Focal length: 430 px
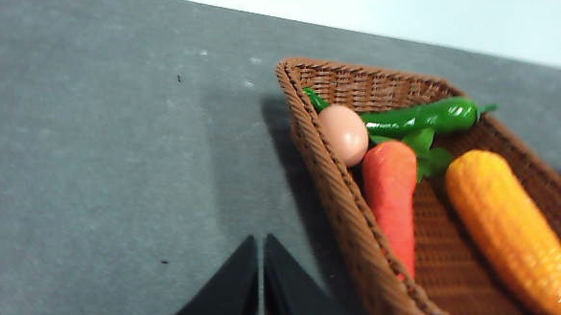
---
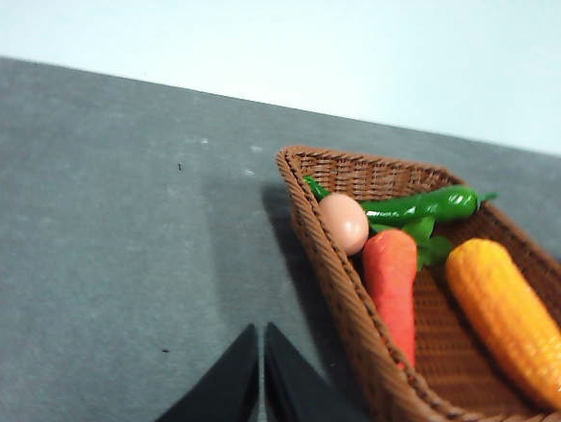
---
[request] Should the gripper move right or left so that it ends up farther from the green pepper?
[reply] left
